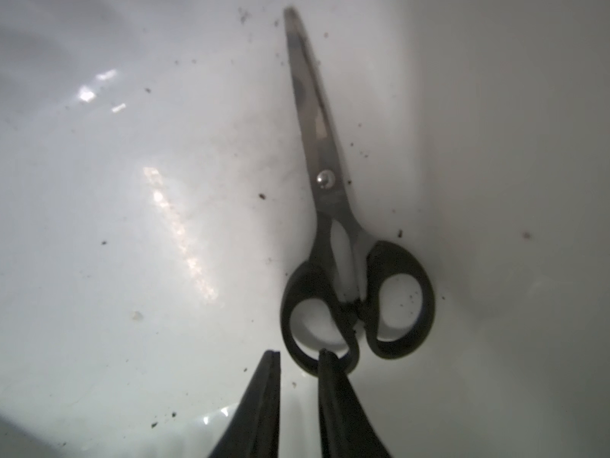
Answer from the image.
How far away from the viewer does the black-handled scissors seen at (325, 175) sit?
Answer: 81 millimeters.
What distance separates the spot at (218, 347) from the camera?
Answer: 106 millimeters, roughly.
Along the viewing direction, how far away is the spot at (296, 25)?
Answer: It's about 65 millimeters away.
how far away is the spot at (318, 160) from the camera in this shot
Answer: Close to 79 millimeters.
What distance is the spot at (453, 100) from the camera at?
Answer: It's 76 millimeters away.
From where this photo was taken, how far away is the spot at (18, 86)?
Answer: Estimated at 66 millimeters.
How far does the spot at (366, 87) lie from the point of view of this shot?
Answer: It's about 73 millimeters away.
Given 40 millimeters, is the spot at (243, 229) nearer the camera than that?
Answer: Nope
